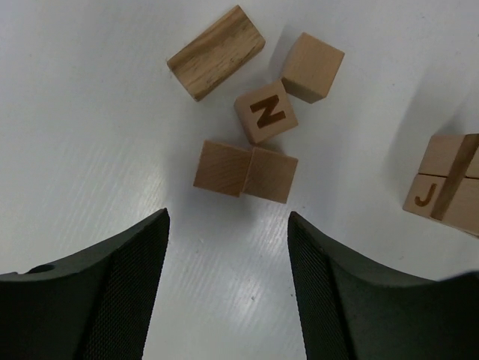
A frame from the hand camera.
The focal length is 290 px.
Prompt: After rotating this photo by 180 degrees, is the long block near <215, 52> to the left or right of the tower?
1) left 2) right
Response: 2

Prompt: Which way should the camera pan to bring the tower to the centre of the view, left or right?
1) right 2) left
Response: 1

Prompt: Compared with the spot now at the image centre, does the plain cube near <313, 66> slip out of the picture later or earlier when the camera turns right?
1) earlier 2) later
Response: 2

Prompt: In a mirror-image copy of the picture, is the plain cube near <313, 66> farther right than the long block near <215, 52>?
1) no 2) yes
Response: 1

